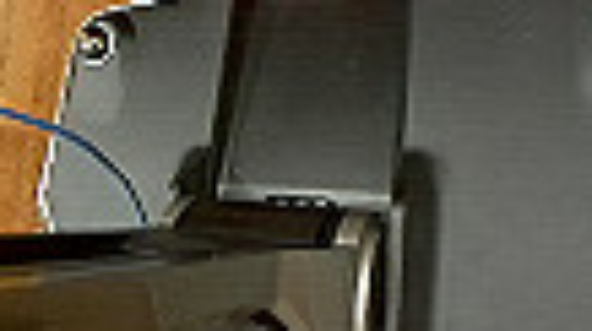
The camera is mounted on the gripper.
Distance of pixel column 209, row 24 from the lens?
(A) 793 mm
(B) 1187 mm
(C) 1777 mm
(D) 530 mm
D
How far is pixel column 192, row 94 from me, looking through this camera?
(A) 3992 mm
(B) 2028 mm
(C) 523 mm
(D) 1030 mm
C
Say which is more distant from the camera: pixel column 111, row 138 or pixel column 464, row 230.
(A) pixel column 111, row 138
(B) pixel column 464, row 230
A
Please verify whether the lens is less than 190 mm from pixel column 562, row 138.
(A) No
(B) Yes
A
In this picture, how far from the camera is pixel column 46, row 181?
(A) 570 mm
(B) 346 mm
A
